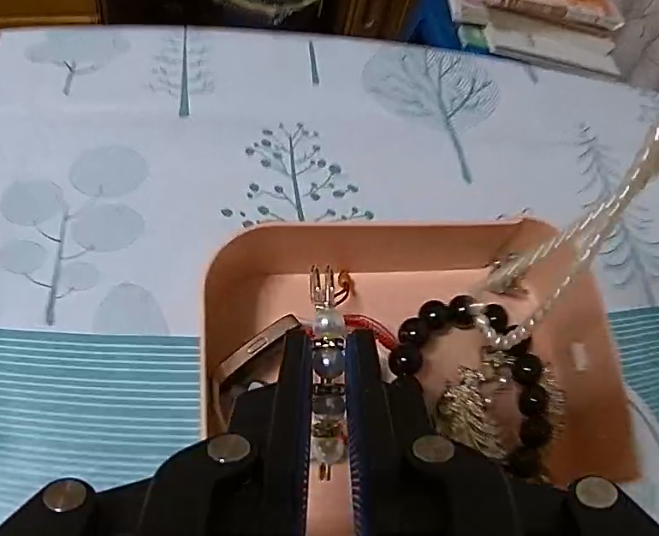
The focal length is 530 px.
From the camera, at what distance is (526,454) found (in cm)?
20.9

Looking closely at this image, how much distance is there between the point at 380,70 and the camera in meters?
0.330

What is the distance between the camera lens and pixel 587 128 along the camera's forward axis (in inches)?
13.50

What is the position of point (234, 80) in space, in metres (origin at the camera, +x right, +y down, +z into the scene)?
(-0.059, -0.115, 0.306)

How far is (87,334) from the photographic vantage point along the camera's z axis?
0.734 feet

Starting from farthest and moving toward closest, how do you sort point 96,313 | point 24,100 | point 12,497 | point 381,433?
point 24,100 > point 96,313 > point 12,497 > point 381,433

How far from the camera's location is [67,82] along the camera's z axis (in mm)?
285

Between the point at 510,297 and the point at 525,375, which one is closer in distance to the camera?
the point at 525,375

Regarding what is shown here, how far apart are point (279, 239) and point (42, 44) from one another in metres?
0.236

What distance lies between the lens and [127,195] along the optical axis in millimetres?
259

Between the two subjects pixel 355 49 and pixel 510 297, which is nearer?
pixel 510 297

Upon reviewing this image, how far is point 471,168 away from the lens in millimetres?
305

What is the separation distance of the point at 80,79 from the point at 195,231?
13.6cm

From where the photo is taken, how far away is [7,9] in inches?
32.96

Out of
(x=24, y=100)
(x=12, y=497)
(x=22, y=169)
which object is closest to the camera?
(x=12, y=497)

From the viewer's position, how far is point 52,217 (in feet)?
0.805

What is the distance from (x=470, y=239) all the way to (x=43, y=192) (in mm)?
221

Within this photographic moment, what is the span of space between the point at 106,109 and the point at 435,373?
23.3 centimetres

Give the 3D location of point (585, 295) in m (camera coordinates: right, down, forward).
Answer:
(0.120, 0.015, 0.227)

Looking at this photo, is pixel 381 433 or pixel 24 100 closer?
pixel 381 433

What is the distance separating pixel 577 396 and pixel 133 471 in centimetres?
20.5

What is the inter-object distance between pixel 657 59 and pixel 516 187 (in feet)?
1.794

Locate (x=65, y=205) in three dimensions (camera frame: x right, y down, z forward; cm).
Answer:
(-13.8, -3.1, 25.0)
